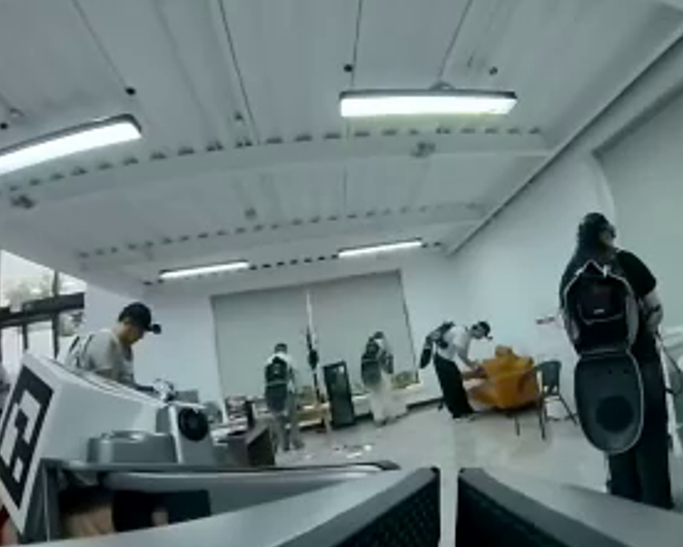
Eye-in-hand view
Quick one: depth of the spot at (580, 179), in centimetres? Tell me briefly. From the viewpoint of this photo, the spot at (580, 179) is 296.2 cm away.
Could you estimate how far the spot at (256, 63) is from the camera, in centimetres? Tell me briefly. Relative to the camera, the spot at (256, 63) sits at a depth of 215.2 cm.
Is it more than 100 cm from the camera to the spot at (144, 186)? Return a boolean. true
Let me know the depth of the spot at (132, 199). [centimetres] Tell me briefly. From where the picture was taken, the spot at (132, 199) is about 353.7 cm away.
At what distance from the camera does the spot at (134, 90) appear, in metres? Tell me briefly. The spot at (134, 90) sits 2.194 m from the camera.
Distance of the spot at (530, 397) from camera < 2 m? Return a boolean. false
